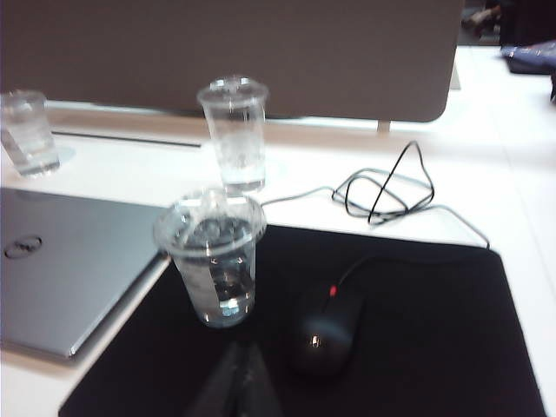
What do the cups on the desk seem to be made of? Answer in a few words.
Clear plastic
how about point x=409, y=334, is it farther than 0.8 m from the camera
no
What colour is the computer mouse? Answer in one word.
Black
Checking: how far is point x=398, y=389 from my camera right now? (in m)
0.316
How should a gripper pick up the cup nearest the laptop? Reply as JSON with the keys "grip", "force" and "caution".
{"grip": "around the sides of the cup", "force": "gentle, so the thin walls don't buckle", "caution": "keep it upright and move slowly to avoid spilling onto the laptop"}
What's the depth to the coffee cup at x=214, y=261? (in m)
0.320
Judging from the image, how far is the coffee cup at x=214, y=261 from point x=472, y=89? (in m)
0.843
